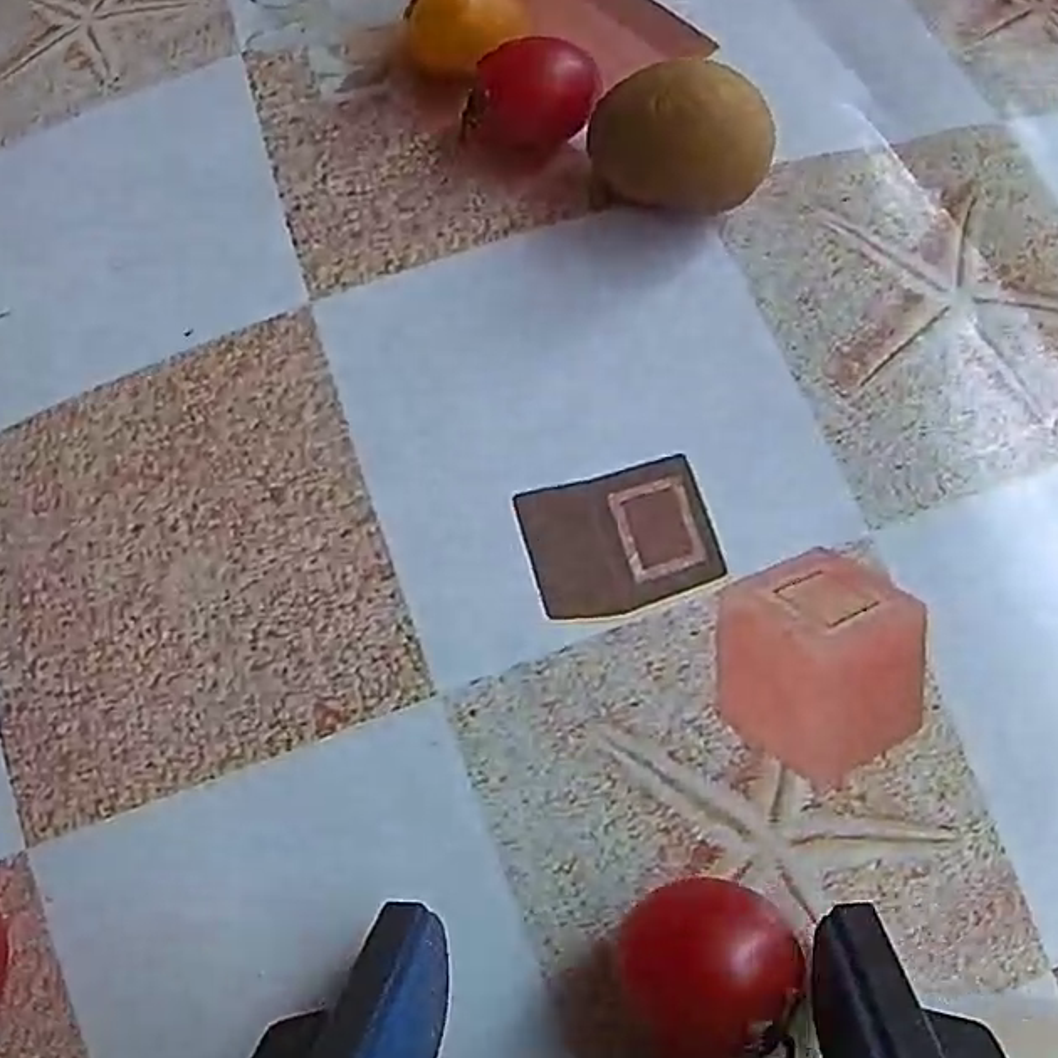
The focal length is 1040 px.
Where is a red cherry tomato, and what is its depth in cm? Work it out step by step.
Pixel: (706, 953)
Endpoints: (661, 887), (761, 1049)
Span in the image = sqrt((761 - 661)**2 + (1049 - 887)**2) = 190 px
Physical span ~ 2.2 cm
Distance = focal length * physical span / span in the image = 1040 * 2.2 / 190 = 12.0 cm
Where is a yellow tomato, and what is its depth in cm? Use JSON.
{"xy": [464, 12], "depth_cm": 14.4}
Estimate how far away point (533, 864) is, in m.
0.130
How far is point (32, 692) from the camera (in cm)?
13.1
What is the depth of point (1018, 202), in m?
0.160
